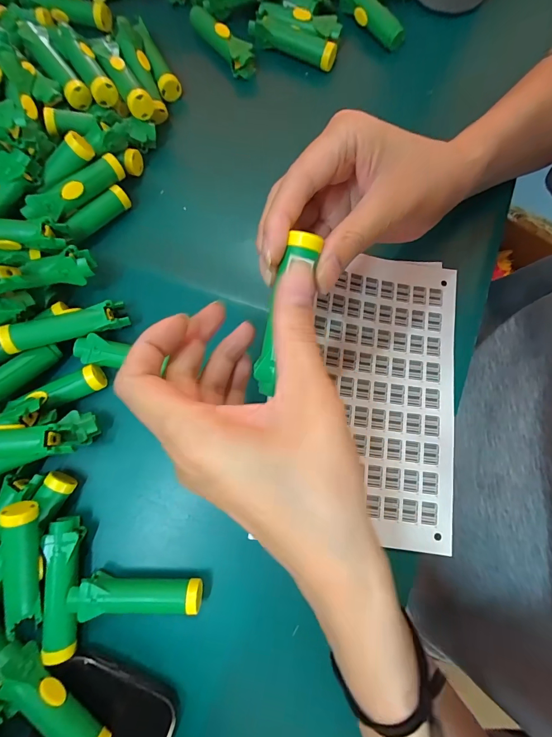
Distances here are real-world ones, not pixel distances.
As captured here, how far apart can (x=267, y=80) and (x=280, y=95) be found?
0.02 m

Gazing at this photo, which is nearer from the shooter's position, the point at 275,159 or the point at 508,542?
the point at 508,542

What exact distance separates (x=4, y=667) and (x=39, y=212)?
288 mm

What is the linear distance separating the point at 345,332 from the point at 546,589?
237 mm

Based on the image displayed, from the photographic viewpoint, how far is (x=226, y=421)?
13.8 cm

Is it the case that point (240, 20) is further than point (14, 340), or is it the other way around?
point (240, 20)

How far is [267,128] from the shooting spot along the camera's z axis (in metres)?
0.37

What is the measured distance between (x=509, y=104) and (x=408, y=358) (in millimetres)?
176

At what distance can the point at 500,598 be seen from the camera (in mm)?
277

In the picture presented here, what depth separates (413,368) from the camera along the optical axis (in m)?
0.26

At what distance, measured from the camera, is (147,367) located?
15.8 centimetres

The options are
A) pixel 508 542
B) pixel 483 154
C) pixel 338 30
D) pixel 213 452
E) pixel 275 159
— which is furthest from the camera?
pixel 275 159

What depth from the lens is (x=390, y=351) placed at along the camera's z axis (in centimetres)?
25.8

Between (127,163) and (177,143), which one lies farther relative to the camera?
(177,143)

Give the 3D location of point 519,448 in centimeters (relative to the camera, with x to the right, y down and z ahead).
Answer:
(18.8, 6.1, 26.3)

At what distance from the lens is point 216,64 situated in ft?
1.07

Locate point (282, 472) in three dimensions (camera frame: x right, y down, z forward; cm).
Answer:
(0.2, 3.9, 12.8)

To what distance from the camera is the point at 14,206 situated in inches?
9.95

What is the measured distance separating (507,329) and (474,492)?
0.14 m

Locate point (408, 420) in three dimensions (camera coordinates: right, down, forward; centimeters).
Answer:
(9.7, 3.8, 25.0)

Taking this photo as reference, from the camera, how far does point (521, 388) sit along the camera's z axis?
0.28 metres

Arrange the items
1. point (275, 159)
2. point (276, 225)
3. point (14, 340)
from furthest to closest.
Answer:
point (275, 159)
point (14, 340)
point (276, 225)

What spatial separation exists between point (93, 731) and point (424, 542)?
0.756 ft
